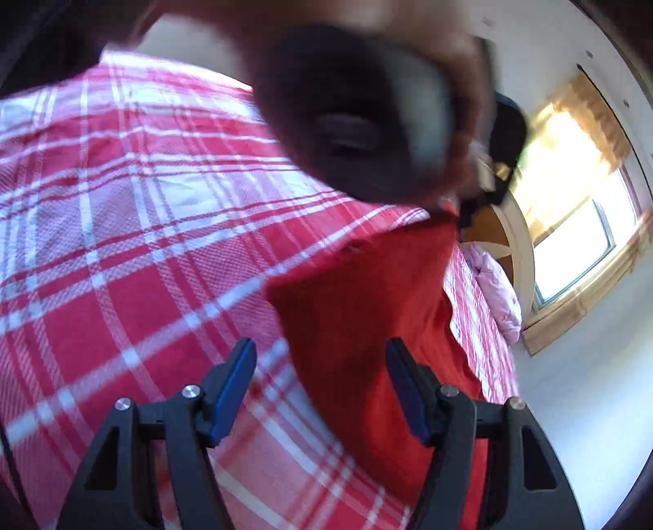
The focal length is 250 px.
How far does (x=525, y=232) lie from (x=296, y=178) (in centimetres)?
173.3

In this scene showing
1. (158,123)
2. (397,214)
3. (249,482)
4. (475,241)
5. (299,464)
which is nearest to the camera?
(249,482)

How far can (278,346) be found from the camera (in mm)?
139

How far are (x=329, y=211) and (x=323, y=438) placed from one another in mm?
246

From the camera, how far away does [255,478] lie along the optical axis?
0.081m

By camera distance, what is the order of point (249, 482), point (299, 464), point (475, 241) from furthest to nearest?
point (475, 241) > point (299, 464) > point (249, 482)

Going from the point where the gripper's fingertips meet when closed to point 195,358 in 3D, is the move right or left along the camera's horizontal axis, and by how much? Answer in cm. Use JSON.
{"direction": "left", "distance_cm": 5.7}

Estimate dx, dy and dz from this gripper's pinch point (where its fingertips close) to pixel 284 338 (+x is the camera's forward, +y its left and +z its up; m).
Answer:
(0.013, 0.021, 0.002)

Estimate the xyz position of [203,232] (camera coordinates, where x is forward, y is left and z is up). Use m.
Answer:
(0.144, 0.072, 0.029)

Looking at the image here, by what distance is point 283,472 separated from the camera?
0.091 m

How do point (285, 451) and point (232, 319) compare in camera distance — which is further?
point (232, 319)

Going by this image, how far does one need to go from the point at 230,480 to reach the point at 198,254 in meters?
0.119

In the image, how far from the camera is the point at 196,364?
3.90 inches

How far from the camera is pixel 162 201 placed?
0.130 m

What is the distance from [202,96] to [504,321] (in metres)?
1.545

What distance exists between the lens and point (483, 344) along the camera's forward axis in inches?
22.56

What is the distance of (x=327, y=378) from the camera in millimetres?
133

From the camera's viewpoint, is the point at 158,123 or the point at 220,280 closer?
the point at 220,280

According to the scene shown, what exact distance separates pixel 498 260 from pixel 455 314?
53.87 inches

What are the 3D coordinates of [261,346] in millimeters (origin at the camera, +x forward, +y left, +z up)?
(131, 31, -37)

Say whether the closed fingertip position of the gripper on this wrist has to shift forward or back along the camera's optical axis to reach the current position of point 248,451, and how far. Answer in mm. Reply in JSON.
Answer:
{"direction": "back", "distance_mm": 41}

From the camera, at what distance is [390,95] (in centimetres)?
3.2

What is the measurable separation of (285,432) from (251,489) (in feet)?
0.118

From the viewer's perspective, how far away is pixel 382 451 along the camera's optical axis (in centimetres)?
12.9

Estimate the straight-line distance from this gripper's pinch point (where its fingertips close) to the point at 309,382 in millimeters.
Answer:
23

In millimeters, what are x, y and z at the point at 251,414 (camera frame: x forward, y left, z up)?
(102, 32, -63)

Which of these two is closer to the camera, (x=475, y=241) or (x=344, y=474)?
(x=344, y=474)
